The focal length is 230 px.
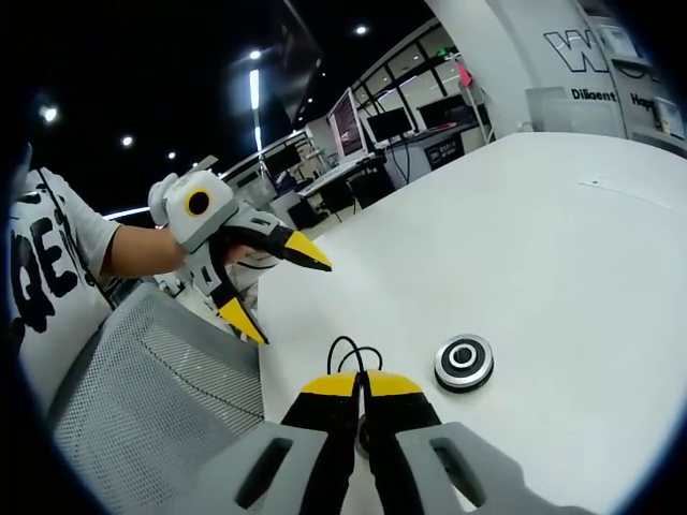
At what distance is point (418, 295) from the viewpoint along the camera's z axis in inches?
9.13

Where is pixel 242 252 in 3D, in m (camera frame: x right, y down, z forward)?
(-0.137, -0.013, 0.255)

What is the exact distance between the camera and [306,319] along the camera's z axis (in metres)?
0.289

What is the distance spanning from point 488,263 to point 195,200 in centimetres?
30.3

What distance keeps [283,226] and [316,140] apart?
18.218ft

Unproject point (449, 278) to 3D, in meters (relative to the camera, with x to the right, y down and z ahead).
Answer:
(0.103, 0.017, 0.230)

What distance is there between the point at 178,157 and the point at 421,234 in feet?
16.108

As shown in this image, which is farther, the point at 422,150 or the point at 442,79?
the point at 442,79

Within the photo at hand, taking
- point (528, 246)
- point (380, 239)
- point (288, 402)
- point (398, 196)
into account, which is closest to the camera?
point (288, 402)

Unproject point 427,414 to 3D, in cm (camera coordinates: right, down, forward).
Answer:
(2.5, 5.1, 6.1)

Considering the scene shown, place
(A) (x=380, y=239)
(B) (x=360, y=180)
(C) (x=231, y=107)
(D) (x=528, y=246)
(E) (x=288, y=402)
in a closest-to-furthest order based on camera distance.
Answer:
(E) (x=288, y=402) → (D) (x=528, y=246) → (A) (x=380, y=239) → (B) (x=360, y=180) → (C) (x=231, y=107)

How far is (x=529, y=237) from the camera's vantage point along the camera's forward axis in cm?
21.1

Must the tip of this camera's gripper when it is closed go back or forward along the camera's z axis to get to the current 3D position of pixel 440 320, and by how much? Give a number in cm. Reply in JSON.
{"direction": "forward", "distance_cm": 6.5}

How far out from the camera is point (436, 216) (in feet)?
1.207

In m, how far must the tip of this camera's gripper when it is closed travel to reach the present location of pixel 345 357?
0.084

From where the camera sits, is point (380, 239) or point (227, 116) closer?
point (380, 239)

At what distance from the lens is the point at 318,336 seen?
9.82 inches

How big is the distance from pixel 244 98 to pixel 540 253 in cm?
421.5

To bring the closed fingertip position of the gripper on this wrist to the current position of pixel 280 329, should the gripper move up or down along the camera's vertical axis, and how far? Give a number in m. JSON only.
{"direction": "down", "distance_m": 0.031}

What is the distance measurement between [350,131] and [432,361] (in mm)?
761

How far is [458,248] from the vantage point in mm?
265

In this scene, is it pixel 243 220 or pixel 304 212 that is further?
pixel 304 212

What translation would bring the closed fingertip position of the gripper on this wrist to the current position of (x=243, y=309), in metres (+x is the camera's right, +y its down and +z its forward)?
(-0.094, -0.024, 0.041)

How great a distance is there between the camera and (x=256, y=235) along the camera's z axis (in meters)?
0.206

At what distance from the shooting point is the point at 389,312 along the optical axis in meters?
0.231

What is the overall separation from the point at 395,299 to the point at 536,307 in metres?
0.147

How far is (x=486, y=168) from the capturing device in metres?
0.458
